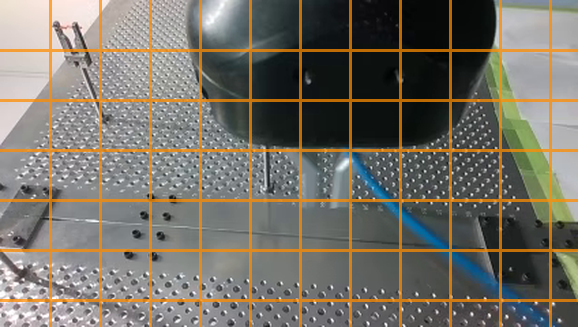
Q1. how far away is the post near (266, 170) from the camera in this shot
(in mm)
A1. 569

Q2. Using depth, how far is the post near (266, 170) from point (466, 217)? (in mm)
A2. 281

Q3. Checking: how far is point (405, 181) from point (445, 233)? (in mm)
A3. 97

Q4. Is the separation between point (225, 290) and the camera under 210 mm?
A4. No.

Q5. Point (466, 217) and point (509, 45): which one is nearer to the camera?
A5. point (466, 217)

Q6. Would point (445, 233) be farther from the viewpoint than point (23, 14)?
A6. No.

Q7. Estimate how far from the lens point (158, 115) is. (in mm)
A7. 691

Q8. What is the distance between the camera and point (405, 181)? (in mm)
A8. 610

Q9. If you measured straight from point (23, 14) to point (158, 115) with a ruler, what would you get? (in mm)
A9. 1357

